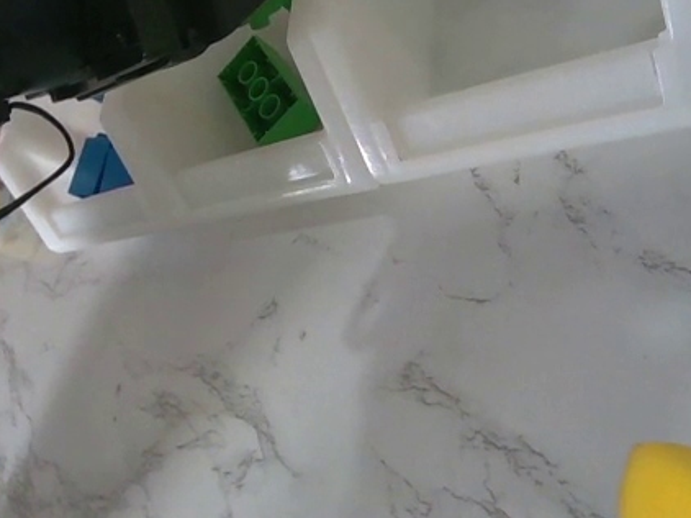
Along the camera's viewing axis, the green lego @ (266, 87) is 32.3 centimeters out.
The blue lego @ (102, 171) has a depth from the camera of 37.7 centimeters.
Depth comparison of the surface at (513, 64) and the tray @ (514, 105): the farther is the surface at (513, 64).
The distance between the lens and the surface at (469, 30) is 28.5 centimeters.
Relative to the camera, the surface at (361, 204) sits at a depth of 29.8 centimeters.
Along the camera's viewing axis, the surface at (194, 115) is 33.2 centimeters out.
Of the surface at (115, 502) and the surface at (374, 143), the more remote from the camera is the surface at (115, 502).
Taking depth into account, the surface at (115, 502) and the blue lego @ (102, 171) are 18.7 centimeters apart.
